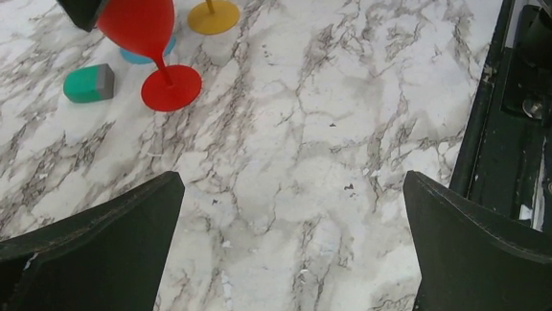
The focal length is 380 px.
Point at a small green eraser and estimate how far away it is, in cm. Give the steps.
Pixel: (88, 84)
Edge pixels: (85, 67), (92, 101)
Apparent size = √((92 - 85)² + (101 - 67)²) = 35 px
Physical size ≈ 4.5 cm
Depth = focal length · physical size / apparent size = 380 · 4.5 / 35 = 48.9 cm
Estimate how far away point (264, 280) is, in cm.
33.9
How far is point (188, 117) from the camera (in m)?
0.44
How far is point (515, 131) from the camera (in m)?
0.42
